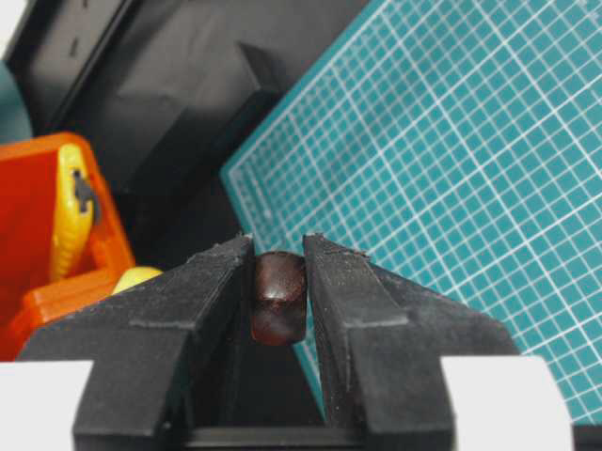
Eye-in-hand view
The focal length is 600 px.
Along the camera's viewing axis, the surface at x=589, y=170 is 30.7 cm out.
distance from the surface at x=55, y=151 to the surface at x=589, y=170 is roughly 29.8 cm
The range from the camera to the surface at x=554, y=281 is 31.8 cm.
